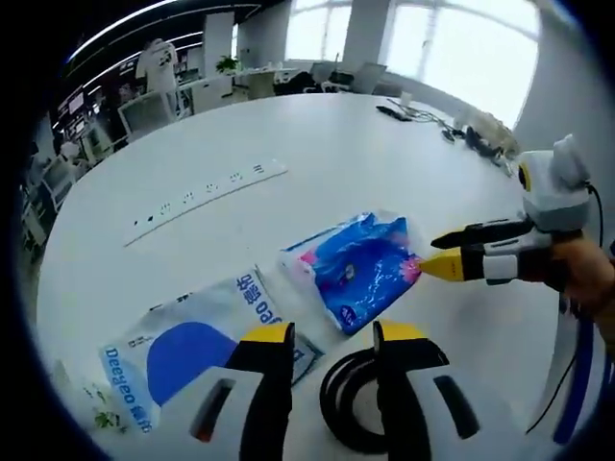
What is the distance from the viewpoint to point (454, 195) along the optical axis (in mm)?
353

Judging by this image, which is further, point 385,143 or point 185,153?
point 385,143

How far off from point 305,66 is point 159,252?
3878 mm

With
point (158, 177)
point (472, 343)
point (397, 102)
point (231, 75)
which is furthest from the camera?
point (231, 75)

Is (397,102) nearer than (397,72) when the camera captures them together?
Yes

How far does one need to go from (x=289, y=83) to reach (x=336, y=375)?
98.46 inches

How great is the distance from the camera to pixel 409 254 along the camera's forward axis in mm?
220

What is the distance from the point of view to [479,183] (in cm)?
42.7

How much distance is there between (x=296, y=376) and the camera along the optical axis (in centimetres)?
12.9

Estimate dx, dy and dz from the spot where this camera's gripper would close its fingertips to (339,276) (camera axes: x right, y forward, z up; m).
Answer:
(0.013, 0.052, 0.016)

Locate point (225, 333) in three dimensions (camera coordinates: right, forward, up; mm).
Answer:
(-87, 142, -82)

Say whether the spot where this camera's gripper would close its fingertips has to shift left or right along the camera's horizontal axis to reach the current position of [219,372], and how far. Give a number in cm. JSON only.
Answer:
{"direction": "left", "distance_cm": 3.9}

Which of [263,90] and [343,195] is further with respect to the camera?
[263,90]

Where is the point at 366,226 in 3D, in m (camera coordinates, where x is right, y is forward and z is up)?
(0.042, 0.221, 0.012)

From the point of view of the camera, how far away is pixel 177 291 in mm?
167

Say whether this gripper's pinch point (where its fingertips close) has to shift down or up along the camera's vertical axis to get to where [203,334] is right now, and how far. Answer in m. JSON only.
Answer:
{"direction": "down", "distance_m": 0.033}

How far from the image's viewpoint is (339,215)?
10.48 inches

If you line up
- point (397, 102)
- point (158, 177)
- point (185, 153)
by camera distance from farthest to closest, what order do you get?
point (397, 102) → point (185, 153) → point (158, 177)

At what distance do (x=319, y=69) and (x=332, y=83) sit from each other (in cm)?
45.1

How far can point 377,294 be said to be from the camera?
18.9 cm

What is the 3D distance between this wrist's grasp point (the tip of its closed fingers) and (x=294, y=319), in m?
0.062

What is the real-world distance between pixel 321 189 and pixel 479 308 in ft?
0.922

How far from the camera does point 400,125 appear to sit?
2.004ft

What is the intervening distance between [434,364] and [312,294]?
0.467 ft

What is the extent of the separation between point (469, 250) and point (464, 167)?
48.7 cm

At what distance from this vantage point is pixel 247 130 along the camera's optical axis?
16.97 inches

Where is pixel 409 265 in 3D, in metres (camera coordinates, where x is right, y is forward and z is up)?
(0.091, 0.212, -0.032)
